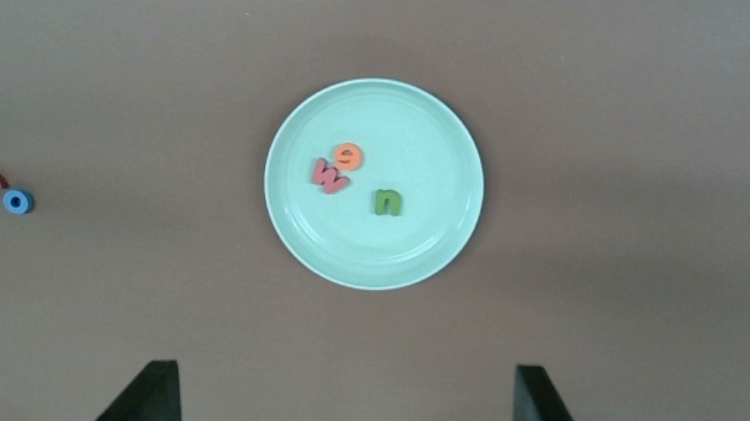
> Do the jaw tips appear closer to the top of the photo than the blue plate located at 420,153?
No
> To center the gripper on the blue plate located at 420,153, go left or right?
Right
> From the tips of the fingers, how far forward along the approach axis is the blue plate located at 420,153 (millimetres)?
368 millimetres
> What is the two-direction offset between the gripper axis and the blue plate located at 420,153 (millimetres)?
Right: 43 millimetres / up: 32 millimetres
